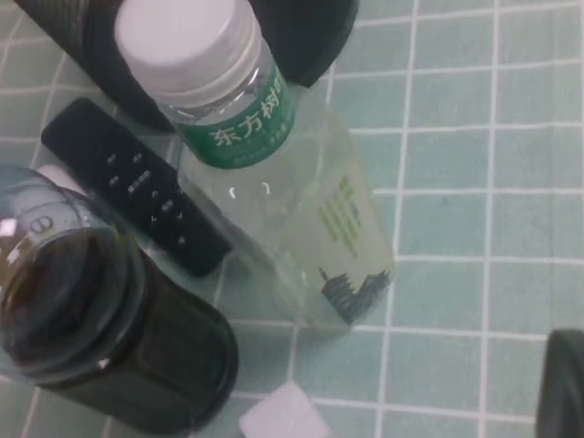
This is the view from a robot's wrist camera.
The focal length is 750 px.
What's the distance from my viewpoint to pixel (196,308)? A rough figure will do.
about 36 centimeters
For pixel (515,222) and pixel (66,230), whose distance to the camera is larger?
pixel (515,222)
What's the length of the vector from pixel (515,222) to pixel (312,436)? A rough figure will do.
about 16 centimeters
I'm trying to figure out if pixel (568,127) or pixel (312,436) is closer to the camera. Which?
pixel (312,436)
